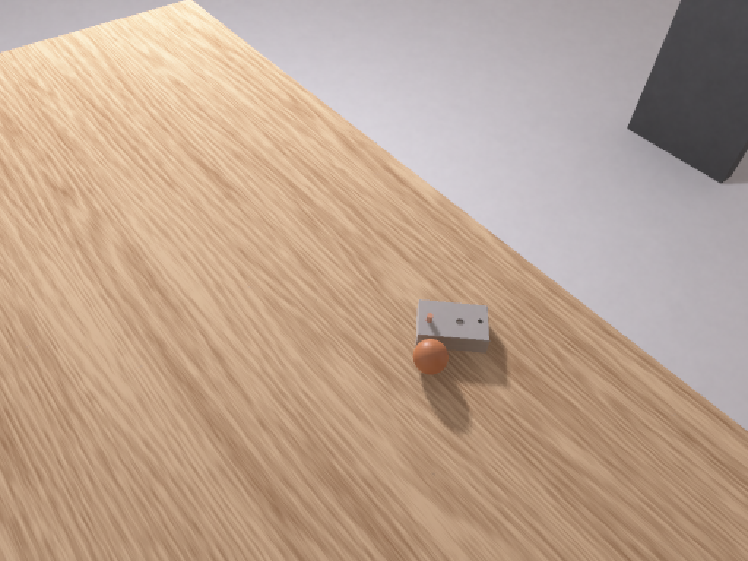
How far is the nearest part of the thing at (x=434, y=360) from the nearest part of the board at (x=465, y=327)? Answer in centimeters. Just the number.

0.5

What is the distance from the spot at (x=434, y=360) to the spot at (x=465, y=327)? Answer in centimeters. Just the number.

5.0

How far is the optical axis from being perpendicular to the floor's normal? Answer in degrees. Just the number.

49

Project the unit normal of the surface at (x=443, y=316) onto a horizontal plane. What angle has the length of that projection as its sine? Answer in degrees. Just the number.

0

